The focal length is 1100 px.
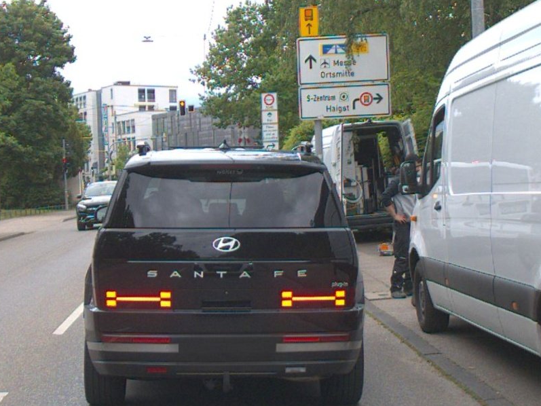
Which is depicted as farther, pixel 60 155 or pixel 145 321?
pixel 60 155

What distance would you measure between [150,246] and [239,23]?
57.6m

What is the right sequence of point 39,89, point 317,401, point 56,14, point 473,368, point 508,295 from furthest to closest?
point 56,14 → point 39,89 → point 473,368 → point 508,295 → point 317,401

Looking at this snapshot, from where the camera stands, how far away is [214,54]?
6411cm

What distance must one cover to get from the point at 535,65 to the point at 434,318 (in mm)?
3976

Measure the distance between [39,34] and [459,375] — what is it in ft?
176

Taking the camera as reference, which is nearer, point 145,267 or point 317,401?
point 145,267

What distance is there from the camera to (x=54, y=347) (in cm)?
1017

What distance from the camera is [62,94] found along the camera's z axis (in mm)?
61134

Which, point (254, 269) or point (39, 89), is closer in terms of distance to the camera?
point (254, 269)

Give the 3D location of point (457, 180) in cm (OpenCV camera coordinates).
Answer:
(164, -18, 968)

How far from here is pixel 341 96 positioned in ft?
79.1

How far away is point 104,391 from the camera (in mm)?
7305

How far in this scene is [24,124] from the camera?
5842 centimetres

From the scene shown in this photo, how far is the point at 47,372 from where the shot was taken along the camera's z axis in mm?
8731

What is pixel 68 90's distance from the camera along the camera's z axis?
205 feet

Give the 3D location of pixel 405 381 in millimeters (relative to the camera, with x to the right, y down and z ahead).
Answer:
(1047, 1317, 8577)

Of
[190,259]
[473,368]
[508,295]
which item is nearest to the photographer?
[190,259]

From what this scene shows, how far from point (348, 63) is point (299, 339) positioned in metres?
17.8

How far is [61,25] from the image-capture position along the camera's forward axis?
201 ft

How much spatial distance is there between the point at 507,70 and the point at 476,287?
5.73 feet

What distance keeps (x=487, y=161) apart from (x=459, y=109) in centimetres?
122

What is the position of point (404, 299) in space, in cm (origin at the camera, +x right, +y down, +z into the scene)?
(168, 115, 1386)
